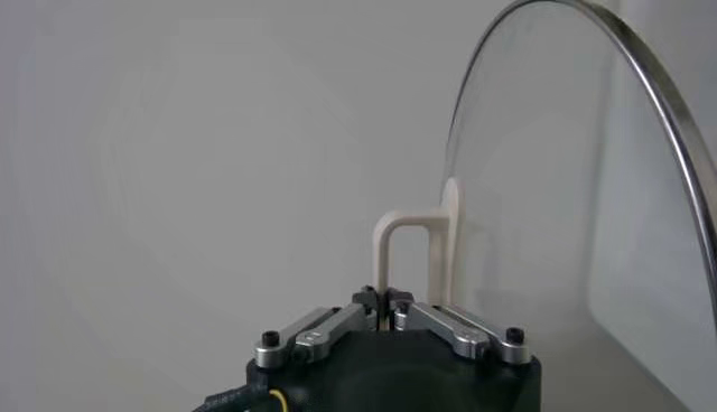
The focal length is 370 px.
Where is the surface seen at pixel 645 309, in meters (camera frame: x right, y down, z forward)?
(0.330, 0.116, 0.424)

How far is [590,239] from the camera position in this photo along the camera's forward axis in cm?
52.9

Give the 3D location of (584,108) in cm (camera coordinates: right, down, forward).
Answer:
(29.9, -13.7, 49.1)

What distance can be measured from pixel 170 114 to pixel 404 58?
0.340 metres

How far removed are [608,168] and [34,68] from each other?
806 millimetres

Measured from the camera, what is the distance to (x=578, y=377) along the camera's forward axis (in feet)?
1.919

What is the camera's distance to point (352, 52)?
49.6cm

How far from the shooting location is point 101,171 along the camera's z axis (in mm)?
549

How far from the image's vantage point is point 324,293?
1.925 feet

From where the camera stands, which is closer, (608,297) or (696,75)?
(696,75)

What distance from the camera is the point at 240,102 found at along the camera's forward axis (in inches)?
20.31

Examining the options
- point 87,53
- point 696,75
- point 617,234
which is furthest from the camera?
point 87,53

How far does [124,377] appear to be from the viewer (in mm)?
644

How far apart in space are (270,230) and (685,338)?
20.36 inches

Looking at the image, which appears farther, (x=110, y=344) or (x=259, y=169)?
(x=110, y=344)

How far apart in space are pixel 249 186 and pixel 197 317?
24.5cm

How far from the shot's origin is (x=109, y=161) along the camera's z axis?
54.4cm
